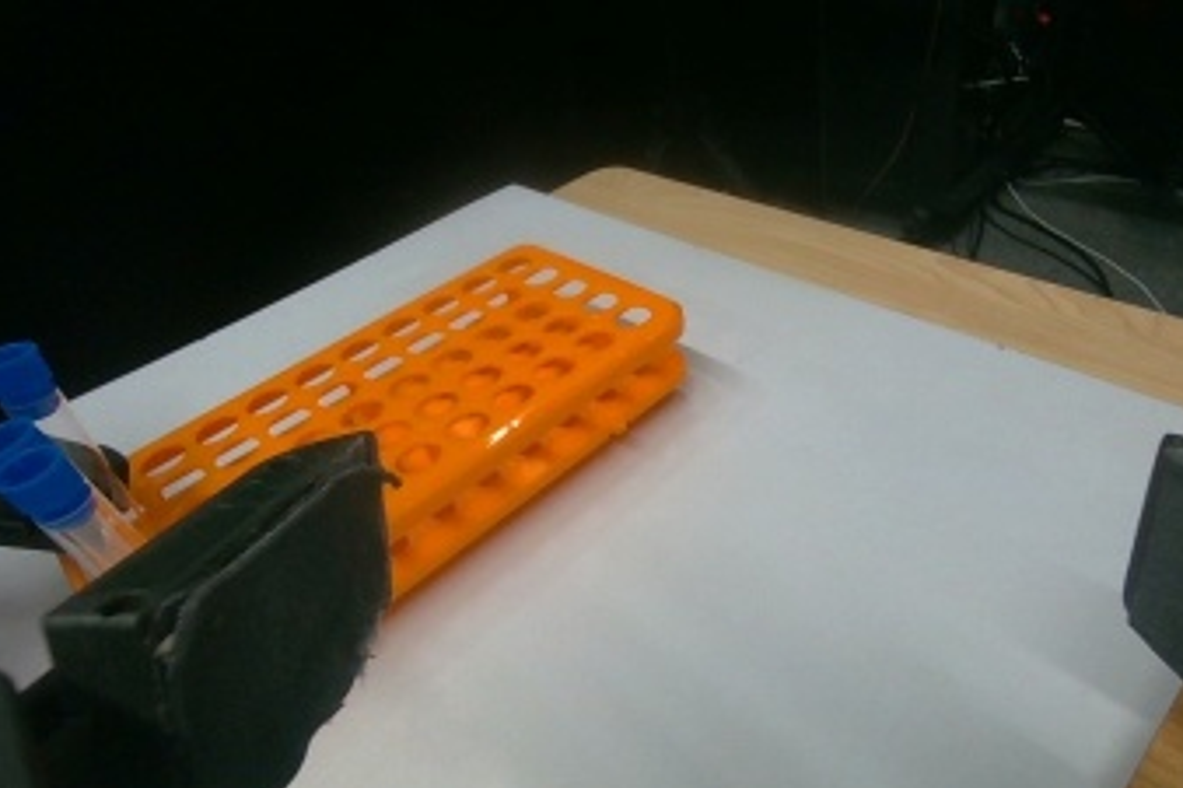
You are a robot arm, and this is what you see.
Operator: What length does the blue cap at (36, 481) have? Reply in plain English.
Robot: Roughly 0.023 meters at its longest.
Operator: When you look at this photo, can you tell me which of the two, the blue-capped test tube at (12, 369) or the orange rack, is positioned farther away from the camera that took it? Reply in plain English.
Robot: That's the orange rack.
